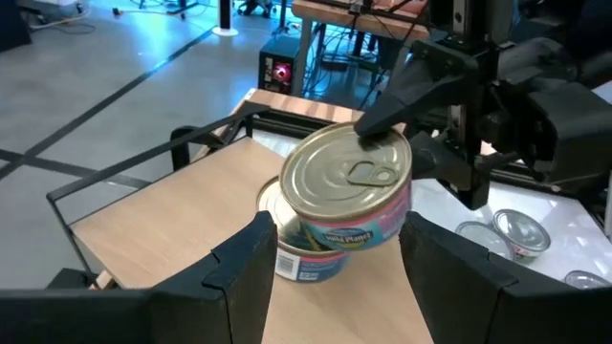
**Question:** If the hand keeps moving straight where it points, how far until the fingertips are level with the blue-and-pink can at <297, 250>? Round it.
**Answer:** 0.08 m

